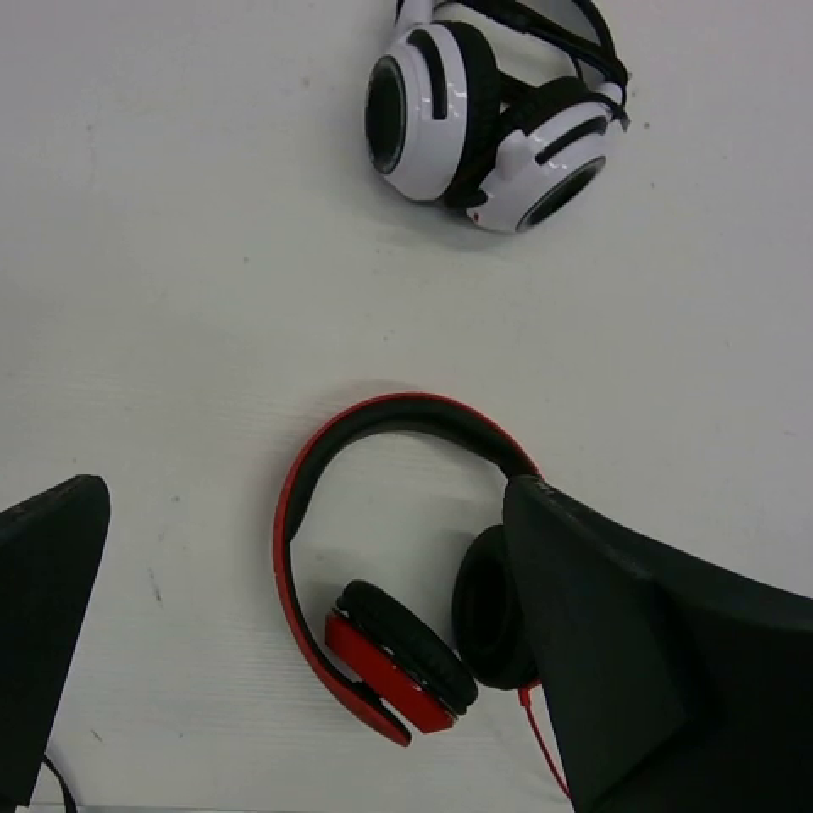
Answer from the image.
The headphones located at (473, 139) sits 28.1 centimeters from the gripper's fingertips.
